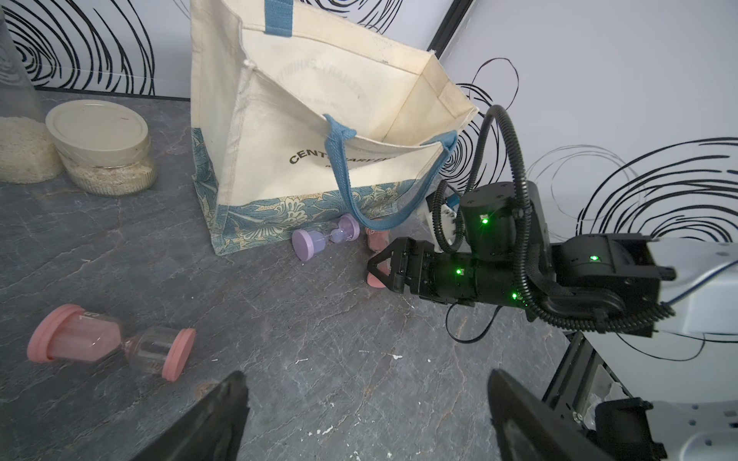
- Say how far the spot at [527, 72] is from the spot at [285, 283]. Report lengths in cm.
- The Euclidean distance from the spot at [527, 72] to the spot at [285, 283] measures 65.3 cm.
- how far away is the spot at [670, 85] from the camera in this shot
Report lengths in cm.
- Measured from the camera, the spot at [670, 85] is 42.8 cm away.
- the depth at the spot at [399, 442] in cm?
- The spot at [399, 442] has a depth from the camera of 30.7 cm.
